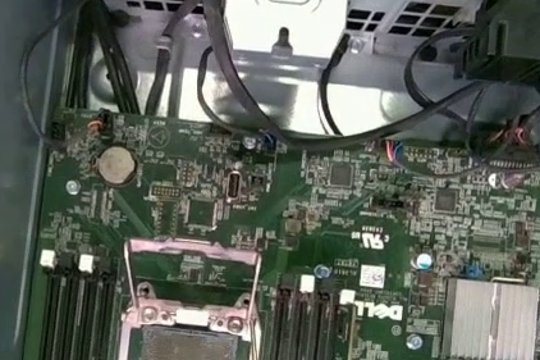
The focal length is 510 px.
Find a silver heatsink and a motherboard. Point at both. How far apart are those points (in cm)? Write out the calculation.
Silver heatsink: pixel (492, 317), depth ≈ 26.5 cm
Motherboard: pixel (387, 288), depth ≈ 27.7 cm
Gap across the image ≈ 5.4 cm
Depth gap = 27.7 − 26.5 = 1.2 cm
Total distance = √(gap across the image² + depth gap²) = √(5.4² + 1.2²) = 5.5 cm
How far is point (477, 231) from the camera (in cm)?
27.7
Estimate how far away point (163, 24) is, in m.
0.303
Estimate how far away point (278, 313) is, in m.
0.273
